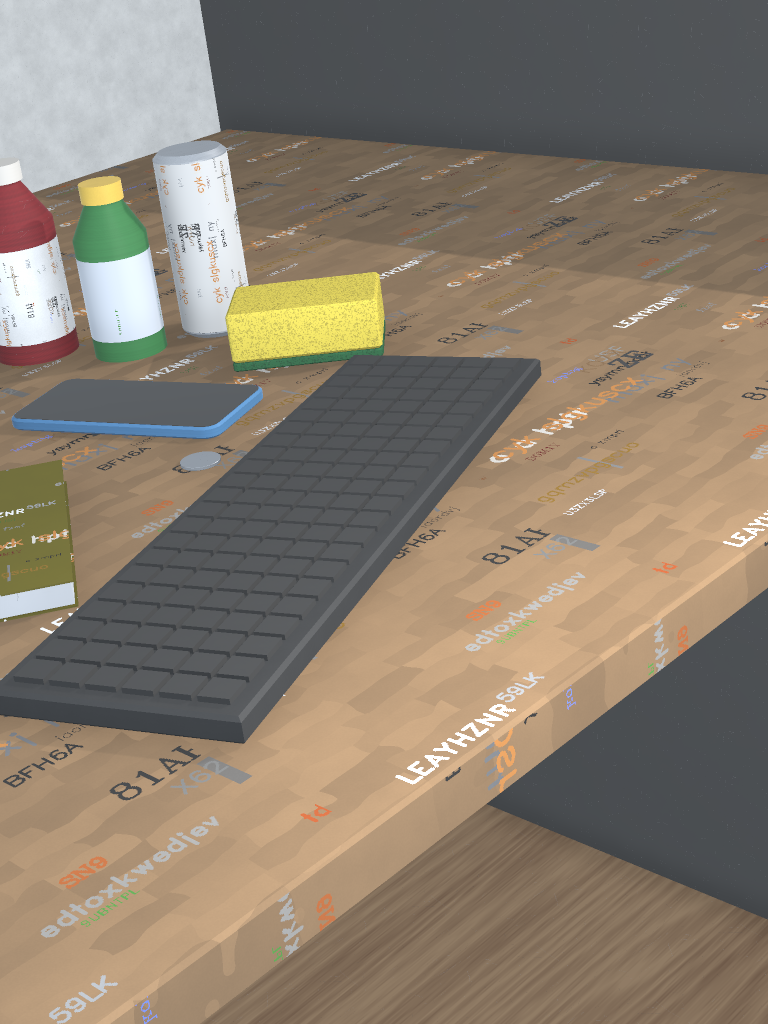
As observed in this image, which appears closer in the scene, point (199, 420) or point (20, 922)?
point (20, 922)

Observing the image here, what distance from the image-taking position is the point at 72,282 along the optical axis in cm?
142.4

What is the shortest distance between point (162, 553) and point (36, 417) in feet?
0.896

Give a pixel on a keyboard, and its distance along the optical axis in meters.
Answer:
(270, 554), 0.859 meters

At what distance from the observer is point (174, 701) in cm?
74.2

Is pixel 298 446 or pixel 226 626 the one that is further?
pixel 298 446

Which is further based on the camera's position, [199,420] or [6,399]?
[6,399]

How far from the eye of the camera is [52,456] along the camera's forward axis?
41.96 inches

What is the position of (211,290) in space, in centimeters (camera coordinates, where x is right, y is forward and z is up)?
(-12.4, 122.4, 15.9)

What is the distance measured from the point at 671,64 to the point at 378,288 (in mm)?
468

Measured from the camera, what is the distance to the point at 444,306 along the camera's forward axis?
4.080 ft

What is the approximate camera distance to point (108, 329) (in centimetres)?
120.8

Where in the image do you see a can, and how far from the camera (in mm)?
(201, 233), 1207 mm

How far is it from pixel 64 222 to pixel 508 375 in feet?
2.314

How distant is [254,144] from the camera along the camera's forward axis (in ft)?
6.008

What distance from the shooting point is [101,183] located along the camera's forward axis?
1184 mm

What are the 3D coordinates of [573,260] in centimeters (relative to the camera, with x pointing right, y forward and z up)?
(14.6, 130.8, 19.3)

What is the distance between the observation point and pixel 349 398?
1.049 metres

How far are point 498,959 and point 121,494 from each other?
98.9cm
